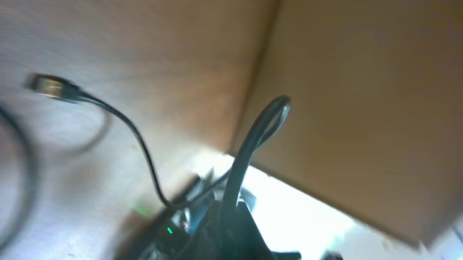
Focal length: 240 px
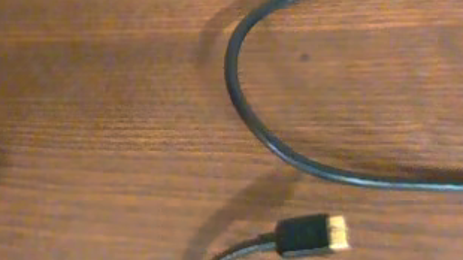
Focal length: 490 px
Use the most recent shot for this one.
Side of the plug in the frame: right.
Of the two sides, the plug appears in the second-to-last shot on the left.
